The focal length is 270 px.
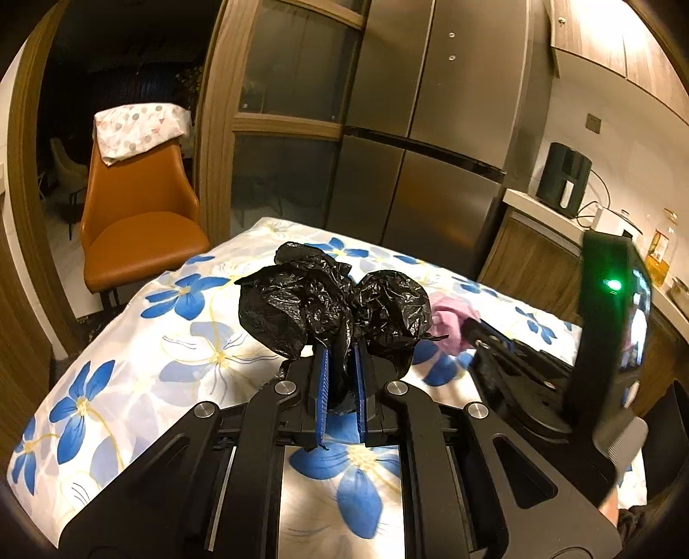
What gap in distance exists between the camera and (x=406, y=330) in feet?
0.337

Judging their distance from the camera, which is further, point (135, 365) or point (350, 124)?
point (350, 124)

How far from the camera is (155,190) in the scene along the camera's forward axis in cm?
81.3

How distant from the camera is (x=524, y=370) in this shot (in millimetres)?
107

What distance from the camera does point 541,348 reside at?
11.21 inches

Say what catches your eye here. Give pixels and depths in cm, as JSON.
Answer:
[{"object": "orange chair", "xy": [137, 215], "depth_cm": 81.1}, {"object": "flowered tablecloth", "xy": [129, 343], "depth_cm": 17.2}, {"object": "crumpled black plastic bag", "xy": [331, 305], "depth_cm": 10.9}]

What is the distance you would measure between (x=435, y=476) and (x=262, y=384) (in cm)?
16.9

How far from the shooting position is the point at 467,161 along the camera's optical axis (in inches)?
27.99

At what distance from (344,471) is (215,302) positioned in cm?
19.8

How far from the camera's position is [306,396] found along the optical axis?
0.073 m

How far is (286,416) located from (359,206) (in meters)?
1.087

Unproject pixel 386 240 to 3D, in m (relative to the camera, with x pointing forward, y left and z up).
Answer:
(1.041, -0.177, 0.133)

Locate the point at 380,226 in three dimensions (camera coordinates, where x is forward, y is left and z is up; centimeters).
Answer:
(104.0, -15.5, 18.9)

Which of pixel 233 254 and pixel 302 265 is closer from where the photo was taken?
pixel 302 265

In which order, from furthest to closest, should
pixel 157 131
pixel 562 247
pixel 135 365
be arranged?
pixel 157 131 > pixel 562 247 > pixel 135 365

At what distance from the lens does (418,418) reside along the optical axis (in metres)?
0.059

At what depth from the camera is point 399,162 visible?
0.891 metres

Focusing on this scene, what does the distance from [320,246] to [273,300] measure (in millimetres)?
307
